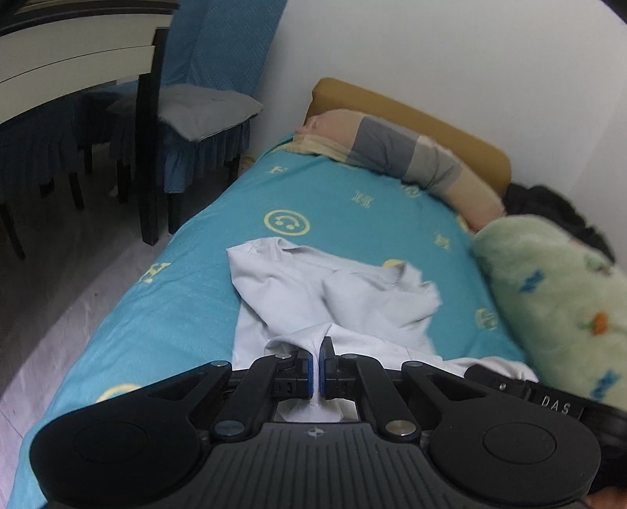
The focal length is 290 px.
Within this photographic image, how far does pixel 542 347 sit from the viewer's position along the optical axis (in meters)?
0.380

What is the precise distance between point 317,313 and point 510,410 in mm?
273

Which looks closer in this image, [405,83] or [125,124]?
[125,124]

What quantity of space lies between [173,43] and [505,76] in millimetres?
1391

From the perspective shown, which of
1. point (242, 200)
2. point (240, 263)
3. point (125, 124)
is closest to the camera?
point (240, 263)

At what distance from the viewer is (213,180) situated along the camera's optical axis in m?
1.237

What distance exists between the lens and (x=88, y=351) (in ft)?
0.796

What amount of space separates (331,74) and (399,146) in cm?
55.2

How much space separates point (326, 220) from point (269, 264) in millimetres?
206

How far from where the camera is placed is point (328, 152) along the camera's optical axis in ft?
2.320

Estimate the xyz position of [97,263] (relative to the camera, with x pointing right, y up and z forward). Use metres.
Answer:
(-0.726, 0.035, 0.760)

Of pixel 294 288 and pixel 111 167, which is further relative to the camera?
pixel 111 167

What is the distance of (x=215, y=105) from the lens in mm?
776

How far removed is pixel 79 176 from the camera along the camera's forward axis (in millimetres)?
1024

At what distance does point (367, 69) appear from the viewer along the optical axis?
3.019ft

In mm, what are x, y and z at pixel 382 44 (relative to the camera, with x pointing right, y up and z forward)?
(248, 878, 836)

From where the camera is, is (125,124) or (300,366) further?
(125,124)

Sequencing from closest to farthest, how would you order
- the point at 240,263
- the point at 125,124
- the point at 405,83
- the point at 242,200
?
1. the point at 240,263
2. the point at 242,200
3. the point at 125,124
4. the point at 405,83

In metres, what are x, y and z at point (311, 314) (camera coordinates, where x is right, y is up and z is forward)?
(-0.007, -0.046, 0.321)

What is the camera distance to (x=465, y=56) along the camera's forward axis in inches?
29.81

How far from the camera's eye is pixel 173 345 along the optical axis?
0.896 ft

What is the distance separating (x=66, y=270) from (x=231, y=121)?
73.3 cm

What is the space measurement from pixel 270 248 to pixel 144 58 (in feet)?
1.957
